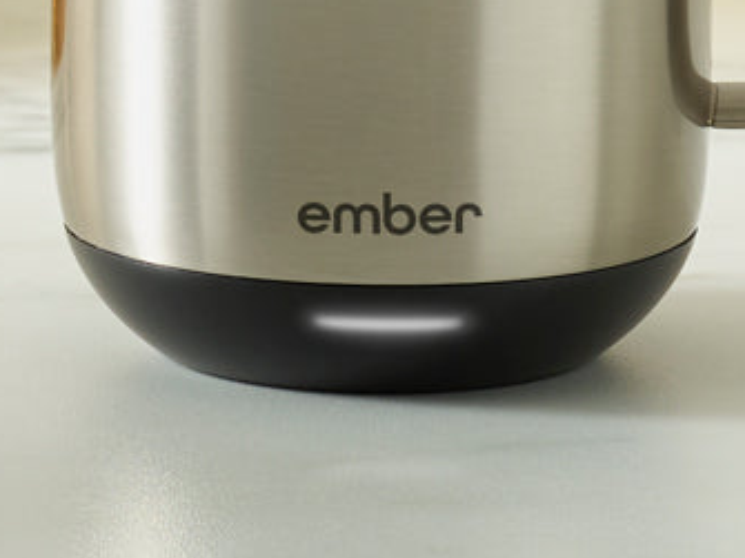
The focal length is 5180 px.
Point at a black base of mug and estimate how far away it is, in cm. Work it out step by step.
Pixel: (376, 323)
Edge pixels: (101, 296), (634, 323)
Span in the image = sqrt((634 - 101)^2 + (323 - 296)^2) = 534 px
True span ≈ 6.3 cm
Distance = focal length * true span / span in the image = 5180 * 6.3 / 534 = 61.1 cm
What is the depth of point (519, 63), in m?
0.60
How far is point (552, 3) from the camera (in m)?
0.60
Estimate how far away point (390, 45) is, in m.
0.60
